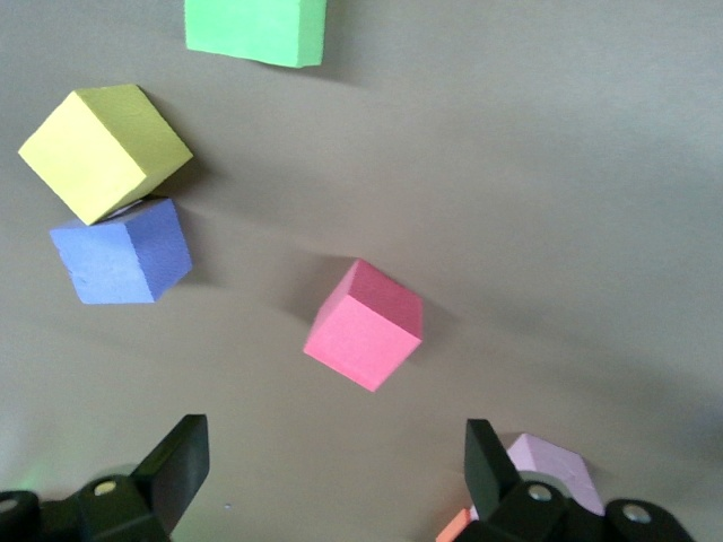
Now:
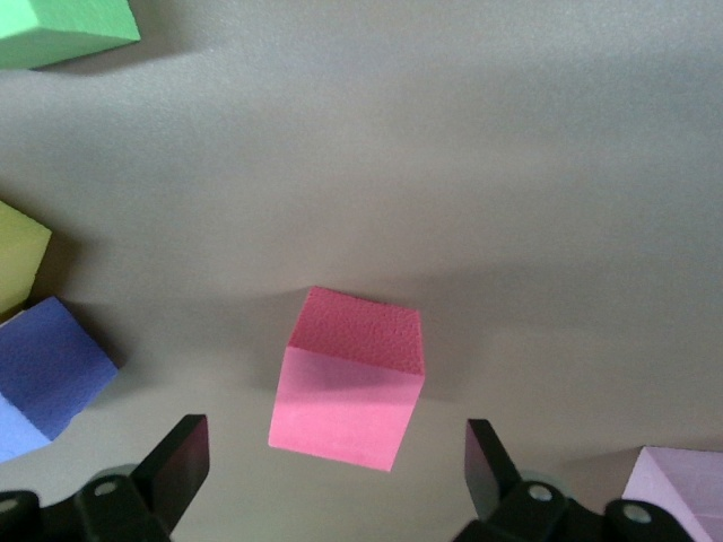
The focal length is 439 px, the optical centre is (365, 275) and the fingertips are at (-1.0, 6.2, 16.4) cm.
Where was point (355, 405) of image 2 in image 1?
[369, 344]
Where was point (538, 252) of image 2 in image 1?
[509, 286]
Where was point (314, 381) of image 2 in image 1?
[351, 320]
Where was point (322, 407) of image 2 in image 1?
[349, 338]
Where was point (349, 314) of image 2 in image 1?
[382, 286]
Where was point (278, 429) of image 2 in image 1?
[315, 343]
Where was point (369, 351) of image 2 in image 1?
[392, 314]
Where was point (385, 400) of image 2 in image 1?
[389, 347]
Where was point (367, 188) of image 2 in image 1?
[420, 205]
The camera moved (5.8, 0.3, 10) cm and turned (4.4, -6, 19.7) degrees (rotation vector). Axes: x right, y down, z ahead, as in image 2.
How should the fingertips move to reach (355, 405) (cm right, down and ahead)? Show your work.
In image 1: (369, 344)
Lens distortion: small
With the camera's turn undone = (369, 344) rotated by (-4.4, 6, -19.7) degrees = (444, 366)
Parallax in x = 444 - 355 = 89 px
Pixels from centre = 444 - 365 = 79 px
Depth = (focal length · move right - pixels from centre · move ahead) / parallax = (439 · 5.8 - 79 · 10) / 89 = (2546.2 - 790) / 89 = 1756.2 / 89 = 19.7 cm
Right of the camera = (x - centre x) · depth / focal length = (355 - 365) · 19.7 / 439 = -0.4 cm
Down from the camera = (y - centre y) · depth / focal length = (405 - 275) · 19.7 / 439 = 5.8 cm
Offset = (right, down, depth) - fingertips = (-0.4, 5.8, 19.7) - (-1.0, 6.2, 16.4) = (0.6, -0.4, 3.3) cm
Between the fingers? no
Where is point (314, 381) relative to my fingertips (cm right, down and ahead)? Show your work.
In image 1: (351, 320)
Lens distortion: small
With the camera's turn undone = (351, 320) rotated by (-4.4, 6, -19.7) degrees = (418, 348)
Parallax in x = 418 - 314 = 104 px
Pixels from centre = 418 - 365 = 53 px
Depth = (focal length · move right - pixels from centre · move ahead) / parallax = (439 · 5.8 - 53 · 10) / 104 = (2546.2 - 530) / 104 = 2016.2 / 104 = 19.4 cm
Right of the camera = (x - centre x) · depth / focal length = (314 - 365) · 19.4 / 439 = -2.3 cm
Down from the camera = (y - centre y) · depth / focal length = (381 - 275) · 19.4 / 439 = 4.7 cm
Offset = (right, down, depth) - fingertips = (-2.3, 4.7, 19.4) - (-1.0, 6.2, 16.4) = (-1.3, -1.5, 3.0) cm
Between the fingers? no
